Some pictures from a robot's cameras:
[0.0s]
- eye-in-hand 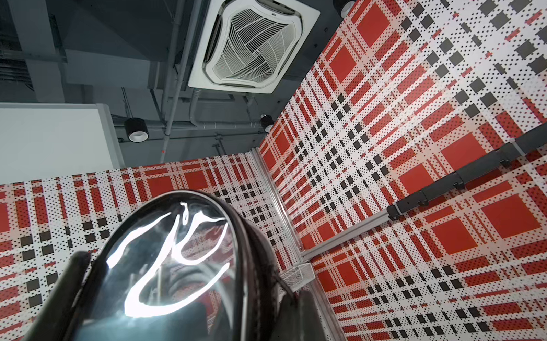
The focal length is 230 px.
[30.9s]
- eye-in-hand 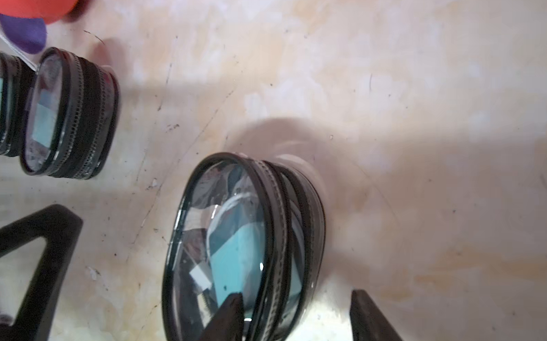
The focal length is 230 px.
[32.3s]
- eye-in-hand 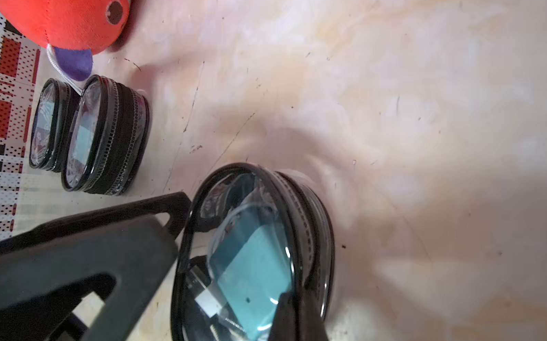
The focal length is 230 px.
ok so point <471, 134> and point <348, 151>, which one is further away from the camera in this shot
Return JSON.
{"estimate": "point <348, 151>"}
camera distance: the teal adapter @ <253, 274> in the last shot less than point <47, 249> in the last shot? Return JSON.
{"estimate": false}
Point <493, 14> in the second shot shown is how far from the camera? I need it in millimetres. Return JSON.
{"estimate_mm": 96}
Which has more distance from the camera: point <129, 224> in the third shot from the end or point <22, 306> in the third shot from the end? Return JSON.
{"estimate": "point <22, 306> in the third shot from the end"}
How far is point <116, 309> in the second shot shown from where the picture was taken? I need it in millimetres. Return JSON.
{"estimate_mm": 215}
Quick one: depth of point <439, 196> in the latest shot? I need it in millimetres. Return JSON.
{"estimate_mm": 94}
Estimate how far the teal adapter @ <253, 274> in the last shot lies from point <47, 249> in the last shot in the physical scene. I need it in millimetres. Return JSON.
{"estimate_mm": 71}
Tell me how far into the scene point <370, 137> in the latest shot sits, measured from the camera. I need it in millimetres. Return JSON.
{"estimate_mm": 114}
